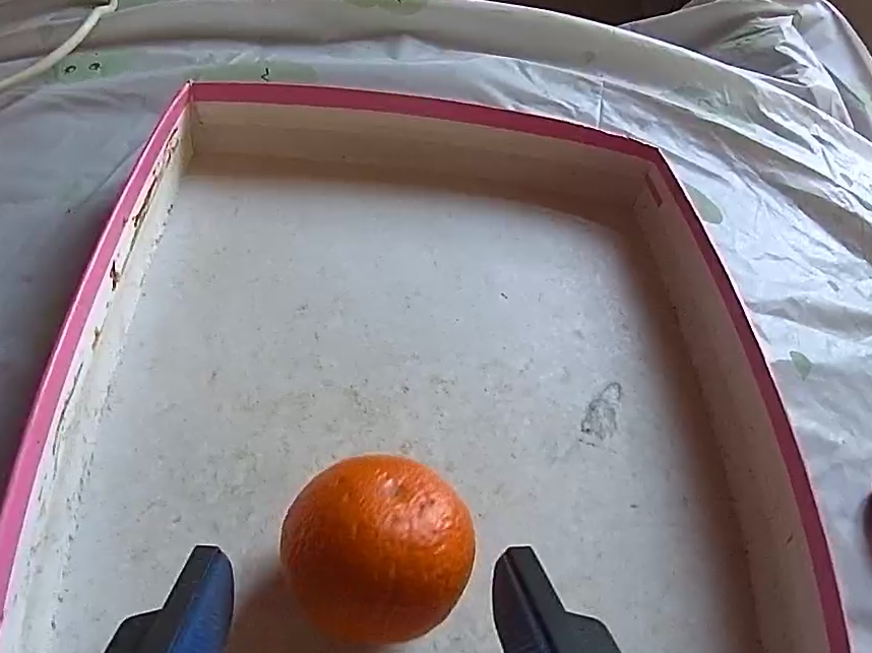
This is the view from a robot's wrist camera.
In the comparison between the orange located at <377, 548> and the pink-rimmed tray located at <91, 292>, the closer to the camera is the orange.
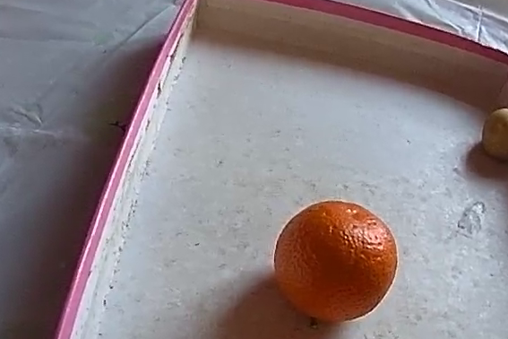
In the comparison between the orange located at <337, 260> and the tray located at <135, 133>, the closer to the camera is the orange.
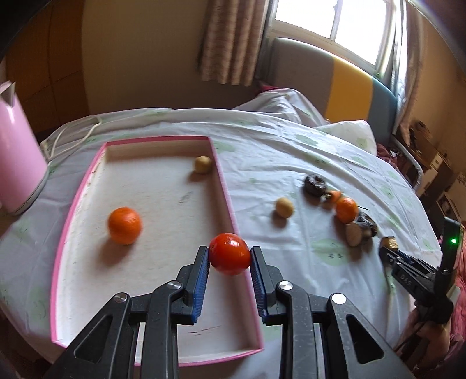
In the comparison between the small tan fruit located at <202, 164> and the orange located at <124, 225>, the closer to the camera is the orange.
